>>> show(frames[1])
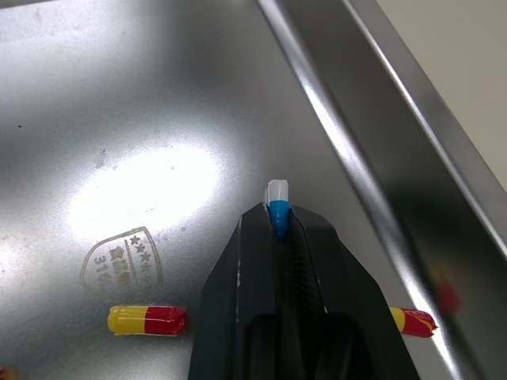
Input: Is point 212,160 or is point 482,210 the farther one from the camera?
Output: I'd go with point 212,160.
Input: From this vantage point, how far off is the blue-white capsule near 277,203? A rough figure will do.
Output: 10 cm from the camera.
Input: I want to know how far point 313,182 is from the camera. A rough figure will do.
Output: Close to 12 cm.
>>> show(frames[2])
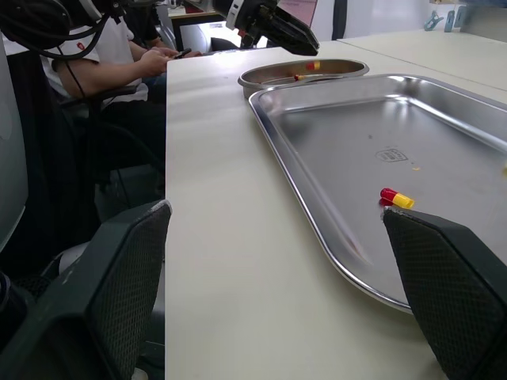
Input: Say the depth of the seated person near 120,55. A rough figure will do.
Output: The seated person near 120,55 sits about 100 cm away.
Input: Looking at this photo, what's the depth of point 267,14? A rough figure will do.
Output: Around 37 cm.
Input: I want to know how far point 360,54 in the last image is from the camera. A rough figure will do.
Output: That's 59 cm.
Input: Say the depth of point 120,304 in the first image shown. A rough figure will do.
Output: That's 10 cm.
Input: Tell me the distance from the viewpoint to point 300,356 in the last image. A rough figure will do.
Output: About 13 cm.
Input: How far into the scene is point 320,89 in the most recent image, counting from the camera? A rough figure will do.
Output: It's 37 cm away.
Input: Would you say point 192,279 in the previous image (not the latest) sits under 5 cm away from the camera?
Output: No.
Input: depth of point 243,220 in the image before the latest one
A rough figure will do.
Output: Depth: 8 cm.
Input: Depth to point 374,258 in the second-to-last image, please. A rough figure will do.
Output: Around 11 cm.
